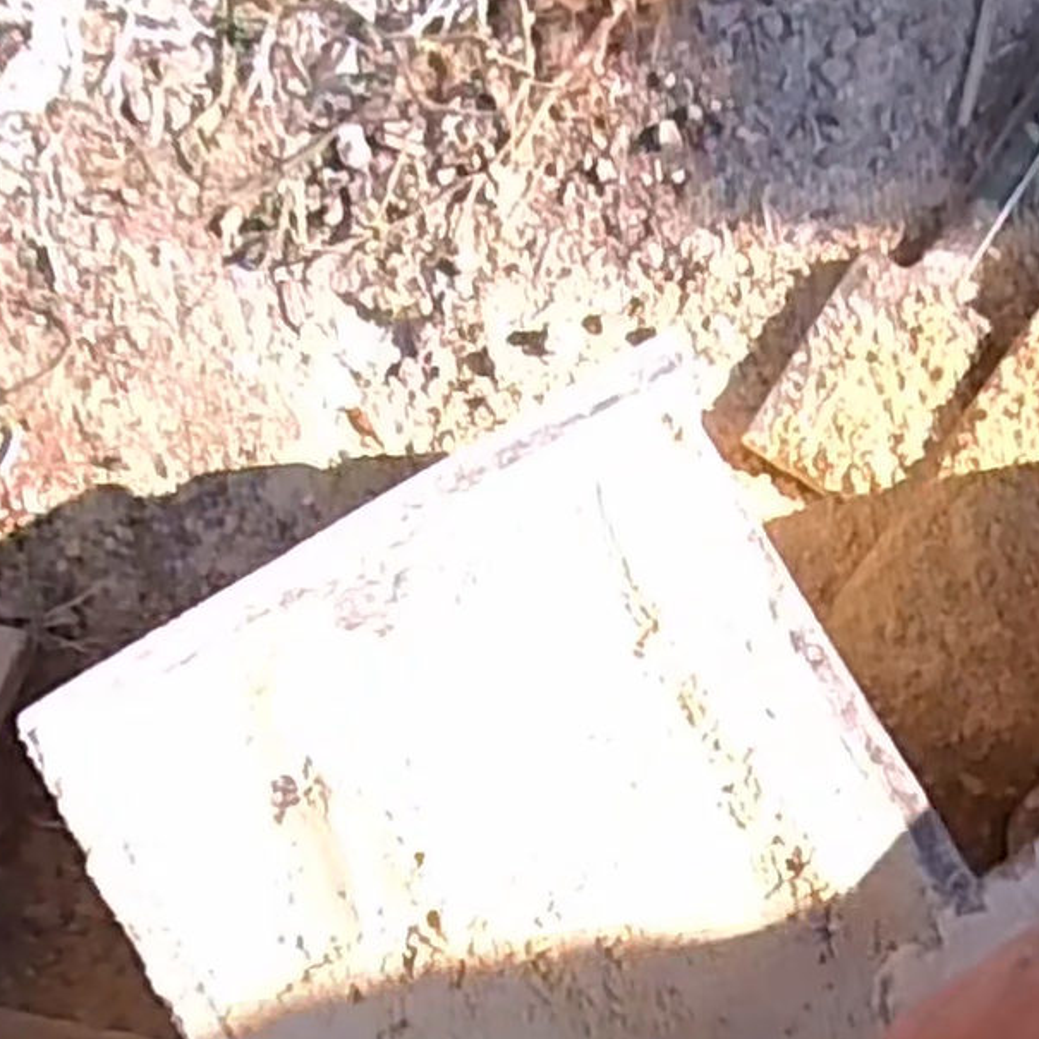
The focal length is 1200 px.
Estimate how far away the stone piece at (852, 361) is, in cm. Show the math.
Endpoints: (950, 277), (816, 493)
Real size ≈ 10.2 cm
Size in the image = √((950 − 816)² + (493 − 277)²) = 254 px
Depth = focal length × real size ÷ size in the image = 1200 × 10.2 ÷ 254 = 48.2 cm
